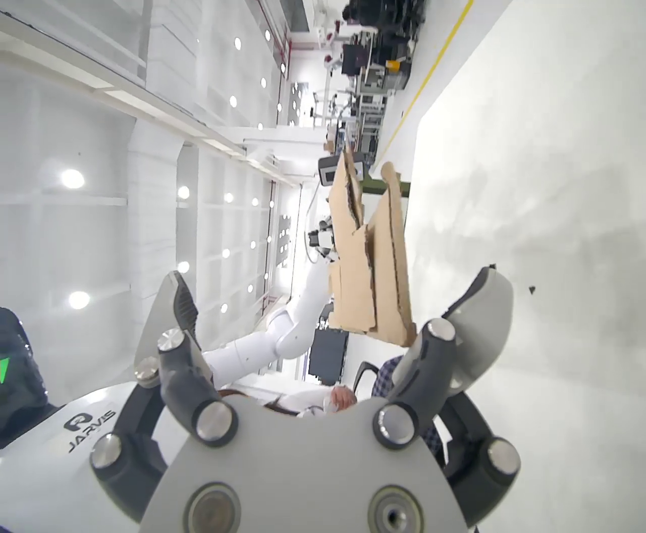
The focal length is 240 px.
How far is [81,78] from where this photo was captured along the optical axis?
2.445m

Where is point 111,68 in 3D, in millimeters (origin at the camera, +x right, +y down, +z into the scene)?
(-2704, -2388, 2756)

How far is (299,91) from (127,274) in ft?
18.168

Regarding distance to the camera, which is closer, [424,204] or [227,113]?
[424,204]

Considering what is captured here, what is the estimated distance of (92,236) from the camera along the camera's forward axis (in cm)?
342.0

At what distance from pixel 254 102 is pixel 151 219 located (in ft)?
11.741

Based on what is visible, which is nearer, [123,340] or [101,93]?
[101,93]

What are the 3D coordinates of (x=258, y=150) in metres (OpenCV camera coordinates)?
(-1.326, -2.175, 4.959)

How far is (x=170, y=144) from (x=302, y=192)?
3260 millimetres

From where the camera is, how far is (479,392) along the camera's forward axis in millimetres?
272

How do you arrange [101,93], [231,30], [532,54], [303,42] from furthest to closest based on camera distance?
[303,42], [231,30], [101,93], [532,54]

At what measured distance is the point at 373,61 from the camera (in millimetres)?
2665

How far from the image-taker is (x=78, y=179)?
123.11 inches

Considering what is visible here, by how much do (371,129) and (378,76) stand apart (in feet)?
4.575

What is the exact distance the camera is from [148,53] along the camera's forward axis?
317.3cm

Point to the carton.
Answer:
[369, 272]

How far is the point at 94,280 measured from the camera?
11.466 ft

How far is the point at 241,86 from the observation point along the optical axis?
16.683ft
